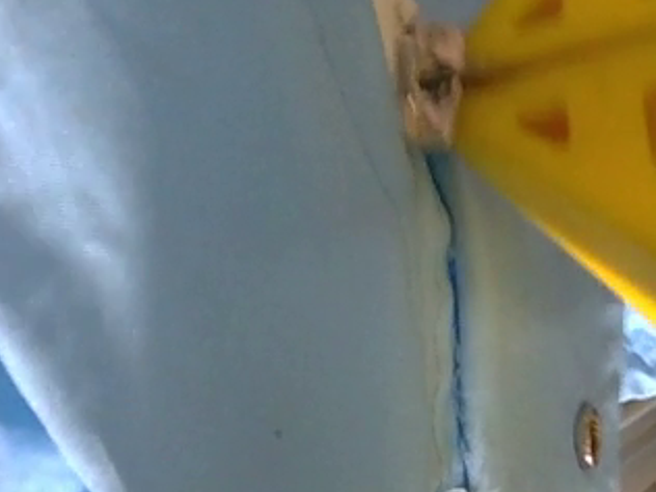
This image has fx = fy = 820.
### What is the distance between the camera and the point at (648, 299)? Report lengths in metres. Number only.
0.077

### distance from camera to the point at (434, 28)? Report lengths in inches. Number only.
3.4

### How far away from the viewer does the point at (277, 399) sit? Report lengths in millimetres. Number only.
66

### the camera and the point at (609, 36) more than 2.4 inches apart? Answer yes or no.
yes

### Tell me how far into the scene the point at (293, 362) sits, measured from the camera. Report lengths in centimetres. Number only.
6.7

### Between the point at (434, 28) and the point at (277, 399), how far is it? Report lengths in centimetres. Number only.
4.3

